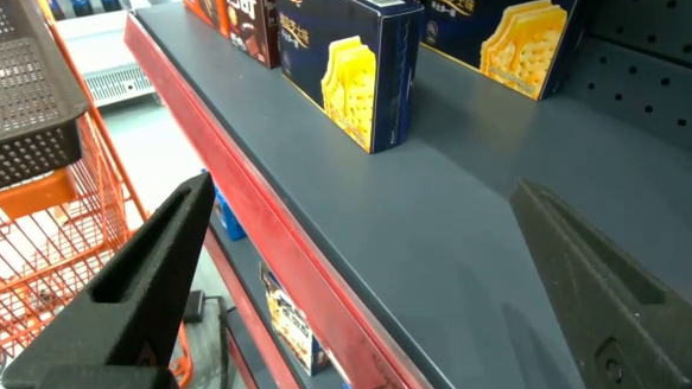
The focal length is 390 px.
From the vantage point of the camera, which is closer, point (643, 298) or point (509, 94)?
point (643, 298)

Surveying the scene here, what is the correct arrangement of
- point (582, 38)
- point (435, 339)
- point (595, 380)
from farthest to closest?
point (582, 38) > point (435, 339) > point (595, 380)

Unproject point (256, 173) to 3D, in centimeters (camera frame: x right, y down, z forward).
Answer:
(-7.7, -1.8, 33.3)

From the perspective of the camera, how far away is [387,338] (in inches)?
9.03

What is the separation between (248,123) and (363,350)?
0.238 meters

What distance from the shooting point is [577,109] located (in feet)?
1.295

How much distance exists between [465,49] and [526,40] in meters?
0.072

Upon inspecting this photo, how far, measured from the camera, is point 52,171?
51.5 cm

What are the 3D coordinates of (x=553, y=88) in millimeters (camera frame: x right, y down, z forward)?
(214, -110, 405)

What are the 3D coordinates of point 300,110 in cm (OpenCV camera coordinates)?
(-4.6, -8.4, 39.3)

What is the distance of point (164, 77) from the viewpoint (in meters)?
0.473

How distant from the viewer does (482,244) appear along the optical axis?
0.275 meters

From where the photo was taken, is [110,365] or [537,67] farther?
[537,67]

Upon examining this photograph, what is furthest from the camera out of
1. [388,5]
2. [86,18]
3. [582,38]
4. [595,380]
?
[86,18]

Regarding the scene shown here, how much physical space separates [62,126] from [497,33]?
1.705ft

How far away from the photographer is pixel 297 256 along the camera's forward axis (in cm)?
29.2

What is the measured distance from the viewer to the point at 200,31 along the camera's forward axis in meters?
0.527

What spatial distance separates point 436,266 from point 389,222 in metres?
0.048

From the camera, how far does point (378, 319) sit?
24.3 centimetres

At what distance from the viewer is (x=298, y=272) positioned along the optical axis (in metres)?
0.296

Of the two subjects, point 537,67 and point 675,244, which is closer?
point 675,244

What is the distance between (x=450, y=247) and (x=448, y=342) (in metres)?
0.069

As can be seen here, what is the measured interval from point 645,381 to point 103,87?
2.195 metres
